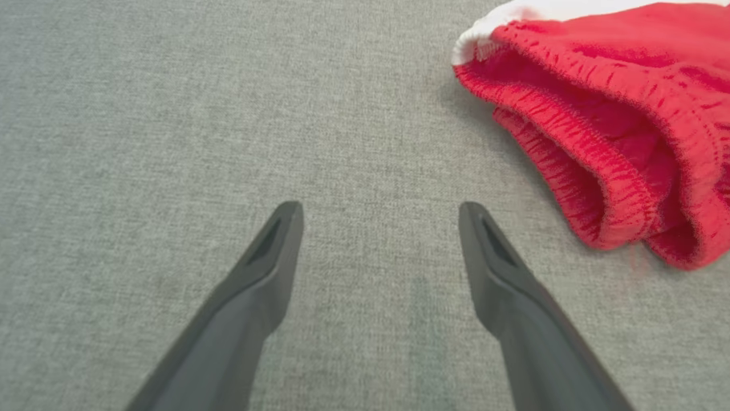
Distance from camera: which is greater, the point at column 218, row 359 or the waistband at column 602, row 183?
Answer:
The waistband at column 602, row 183.
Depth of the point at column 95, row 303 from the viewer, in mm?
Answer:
Approximately 123mm.
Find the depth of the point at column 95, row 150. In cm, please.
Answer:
Approximately 15.1cm.
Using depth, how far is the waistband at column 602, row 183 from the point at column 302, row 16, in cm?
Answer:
Approximately 16.3cm.
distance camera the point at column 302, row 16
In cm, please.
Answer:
Approximately 20.1cm.
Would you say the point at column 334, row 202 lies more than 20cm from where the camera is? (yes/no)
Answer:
No.
